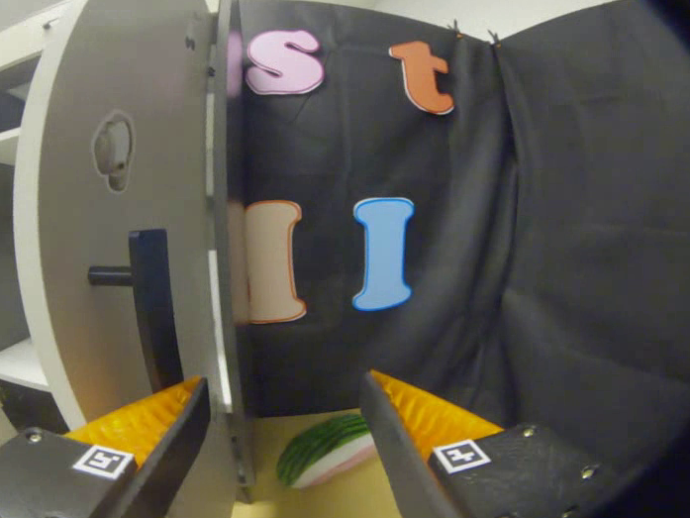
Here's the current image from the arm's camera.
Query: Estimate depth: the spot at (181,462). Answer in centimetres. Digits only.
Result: 8.3
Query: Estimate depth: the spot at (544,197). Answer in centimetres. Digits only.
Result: 77.2
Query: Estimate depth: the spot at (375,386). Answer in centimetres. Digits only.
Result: 13.7
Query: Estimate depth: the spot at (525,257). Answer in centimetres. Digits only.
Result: 85.0
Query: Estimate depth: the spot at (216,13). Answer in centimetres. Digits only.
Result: 28.3
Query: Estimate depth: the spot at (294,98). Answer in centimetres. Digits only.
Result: 67.6
